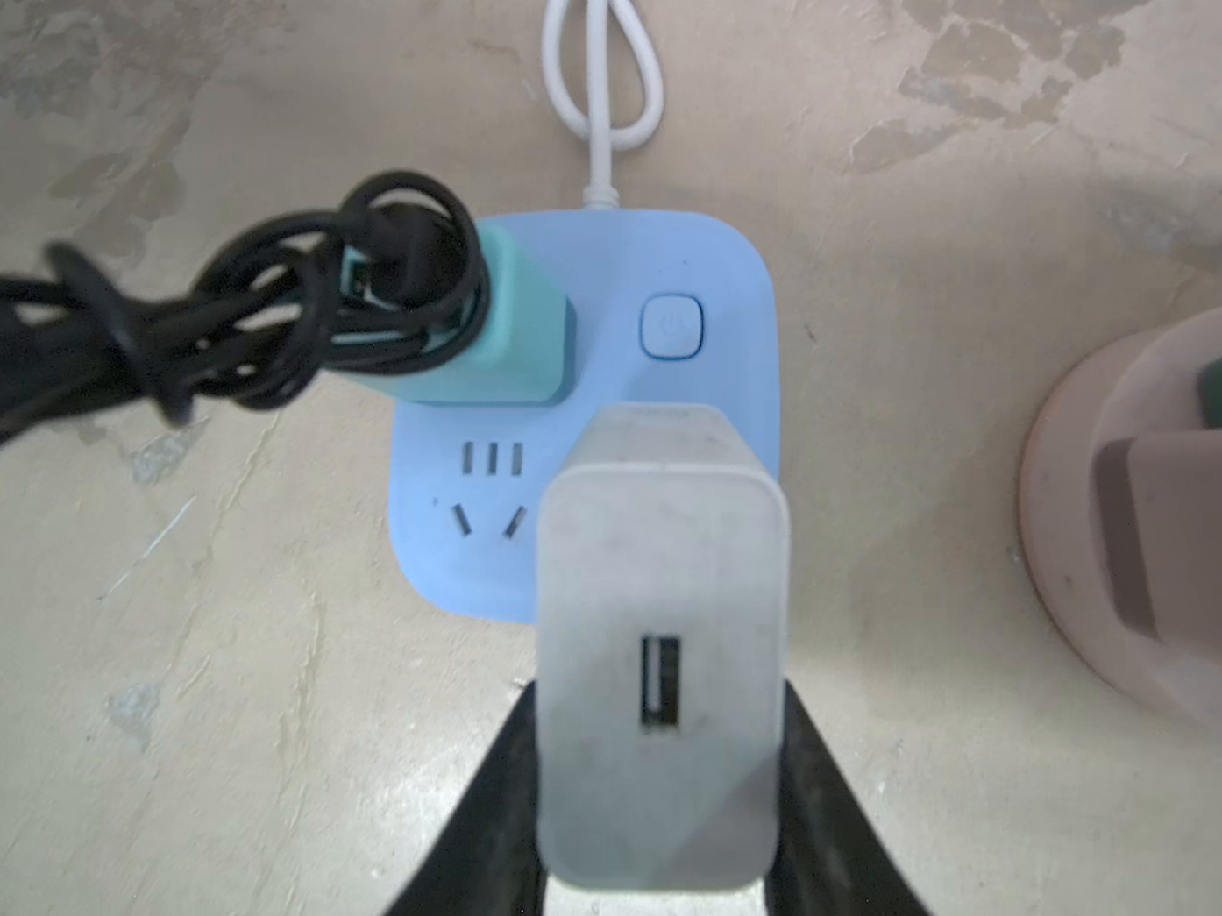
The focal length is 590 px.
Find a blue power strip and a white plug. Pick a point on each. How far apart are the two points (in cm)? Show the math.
Blue power strip: at (662, 277), depth ≈ 15.8 cm
White plug: at (662, 526), depth ≈ 7.4 cm
Difference across the image ≈ 4.4 cm
Depth difference = 15.8 − 7.4 = 8.4 cm
Total distance = √(difference across the image² + depth difference²) = √(4.4² + 8.4²) = 9.5 cm
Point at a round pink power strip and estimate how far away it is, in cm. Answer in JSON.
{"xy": [1124, 394], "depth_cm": 14.3}
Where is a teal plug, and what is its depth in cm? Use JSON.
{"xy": [516, 365], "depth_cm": 12.2}
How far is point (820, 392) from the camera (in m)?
0.177
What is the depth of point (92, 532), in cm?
18.5
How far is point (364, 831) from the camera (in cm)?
16.6
